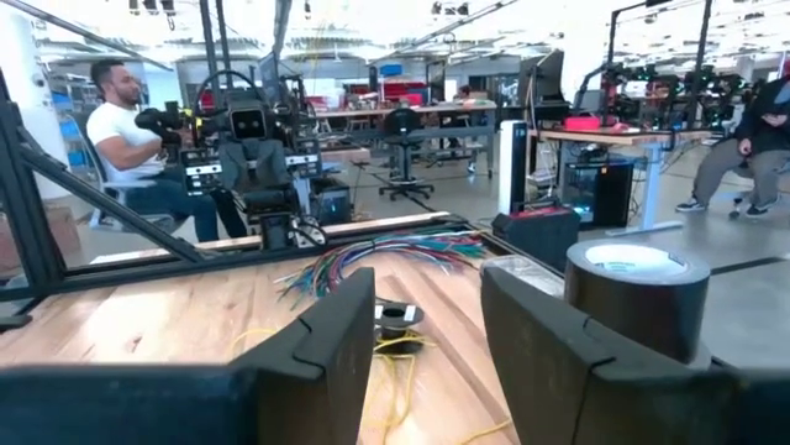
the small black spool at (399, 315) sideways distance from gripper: 0.5 cm to the left
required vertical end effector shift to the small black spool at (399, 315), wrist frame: 20.2 cm down
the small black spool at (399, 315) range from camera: 44.7 cm
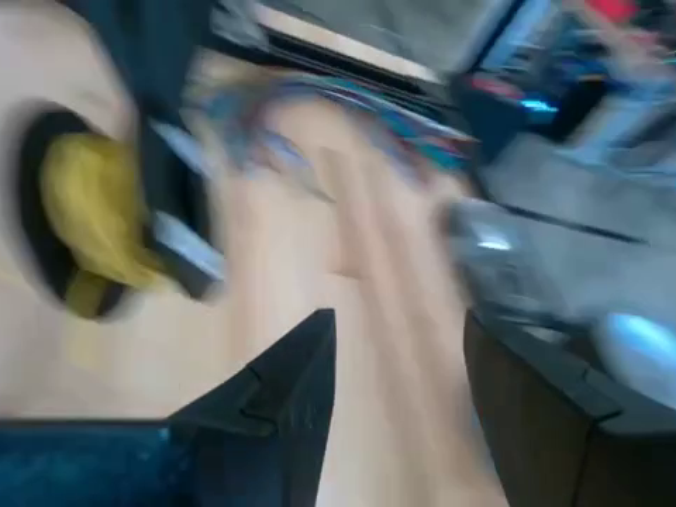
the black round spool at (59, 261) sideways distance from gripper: 9.1 cm to the left
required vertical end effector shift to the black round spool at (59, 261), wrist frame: 0.9 cm up
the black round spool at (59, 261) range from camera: 12.3 cm
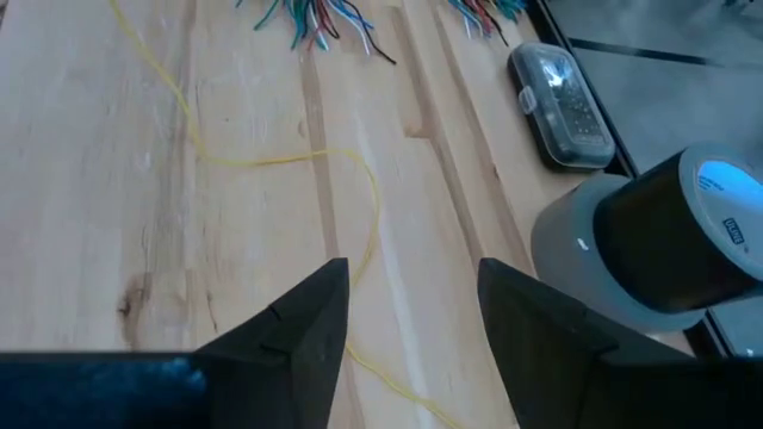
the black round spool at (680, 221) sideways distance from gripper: 17.6 cm to the right
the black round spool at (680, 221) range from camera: 23.9 cm
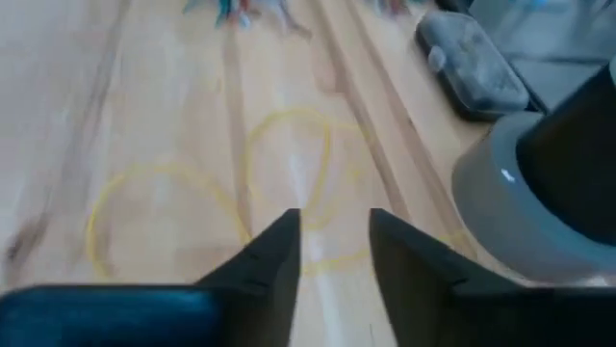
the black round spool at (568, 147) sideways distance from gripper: 15.4 cm to the right
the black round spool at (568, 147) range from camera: 19.5 cm
